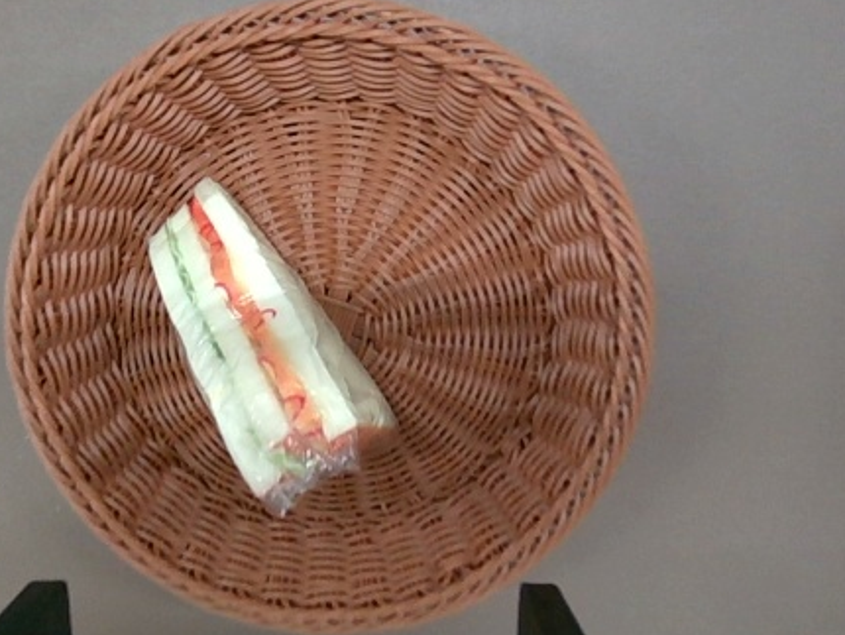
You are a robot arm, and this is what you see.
1. How much is the width of the basket located at x=445, y=203? Tell me briefly.
Measured across, the basket located at x=445, y=203 comes to 28.8 cm.
2. How wide do my fingers need to spread to hold the sandwich located at x=297, y=407? Tell me briefly.
The sandwich located at x=297, y=407 has a width of 5.7 cm.
3. Measure the sandwich located at x=297, y=407 to the basket located at x=445, y=203, straight line. Answer in a sentence.
The Euclidean distance from the sandwich located at x=297, y=407 to the basket located at x=445, y=203 measures 14.1 cm.
